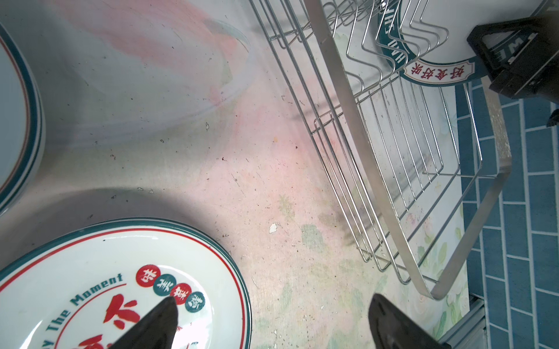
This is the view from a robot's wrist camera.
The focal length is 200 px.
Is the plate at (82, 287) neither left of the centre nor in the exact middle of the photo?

No

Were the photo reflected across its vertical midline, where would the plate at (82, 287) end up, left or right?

Right

